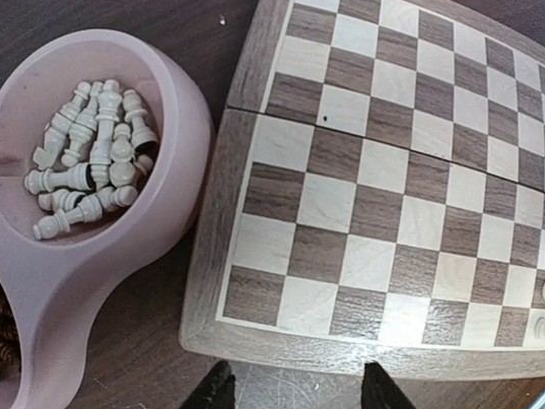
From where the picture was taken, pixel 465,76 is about 209 mm away.
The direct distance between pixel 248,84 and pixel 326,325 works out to 149 mm.
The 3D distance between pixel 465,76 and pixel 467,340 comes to 185 mm.
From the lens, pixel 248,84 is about 198 mm away.
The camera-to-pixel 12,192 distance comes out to 173 mm.
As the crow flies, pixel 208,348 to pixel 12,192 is 155 mm.
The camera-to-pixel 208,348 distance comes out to 181 mm.
